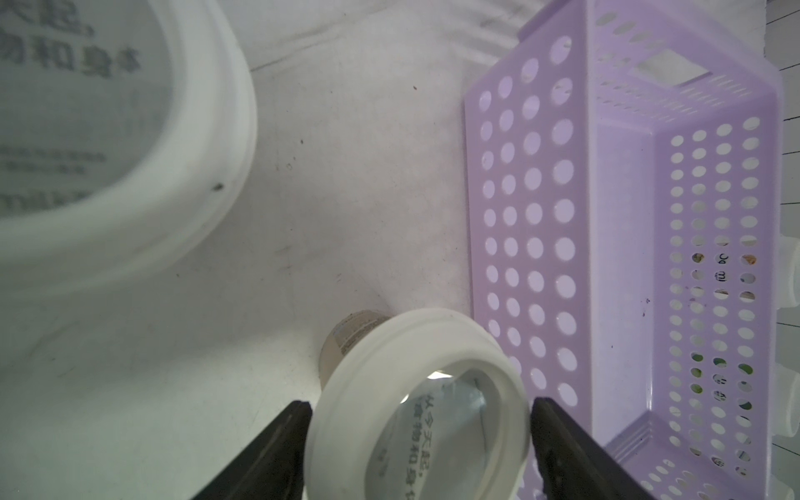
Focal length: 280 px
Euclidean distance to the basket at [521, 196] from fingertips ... 10 cm
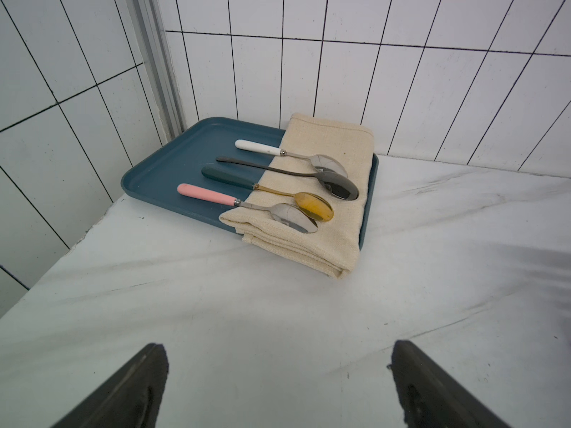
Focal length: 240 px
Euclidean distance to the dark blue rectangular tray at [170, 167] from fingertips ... 31 cm
